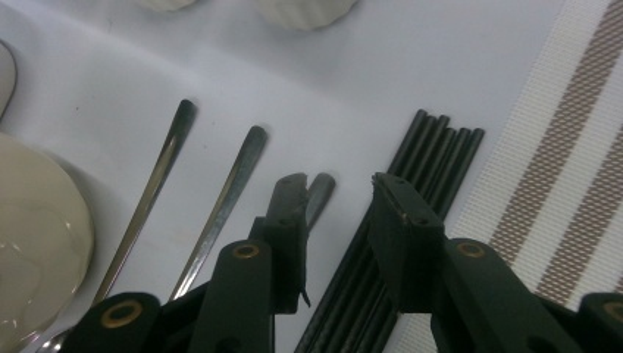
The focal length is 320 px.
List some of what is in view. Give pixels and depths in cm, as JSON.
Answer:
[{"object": "black chopsticks", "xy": [429, 161], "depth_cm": 13.3}, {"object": "striped mat", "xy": [557, 183], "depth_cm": 12.4}]

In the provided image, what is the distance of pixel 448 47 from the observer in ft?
0.444

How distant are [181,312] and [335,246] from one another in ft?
0.291

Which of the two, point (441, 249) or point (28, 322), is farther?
point (28, 322)

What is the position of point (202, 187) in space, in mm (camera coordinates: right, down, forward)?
(-54, 5, 159)

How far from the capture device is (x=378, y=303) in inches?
5.34

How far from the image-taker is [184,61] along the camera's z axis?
0.164 metres

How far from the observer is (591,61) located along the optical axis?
0.405 feet

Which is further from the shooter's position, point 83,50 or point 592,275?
point 83,50

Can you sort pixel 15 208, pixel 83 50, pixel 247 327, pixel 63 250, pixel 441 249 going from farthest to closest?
pixel 83 50 > pixel 63 250 > pixel 15 208 > pixel 441 249 > pixel 247 327

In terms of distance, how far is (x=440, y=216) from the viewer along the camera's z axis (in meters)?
0.130

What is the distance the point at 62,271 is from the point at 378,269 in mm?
139

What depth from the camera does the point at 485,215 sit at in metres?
0.129

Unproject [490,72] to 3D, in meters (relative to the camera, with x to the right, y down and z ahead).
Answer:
(0.074, -0.043, 0.131)

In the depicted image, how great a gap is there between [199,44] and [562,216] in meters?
0.180

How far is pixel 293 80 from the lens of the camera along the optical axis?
150mm

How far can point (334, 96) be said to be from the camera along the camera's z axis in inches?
5.73

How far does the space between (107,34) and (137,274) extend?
13.2 centimetres
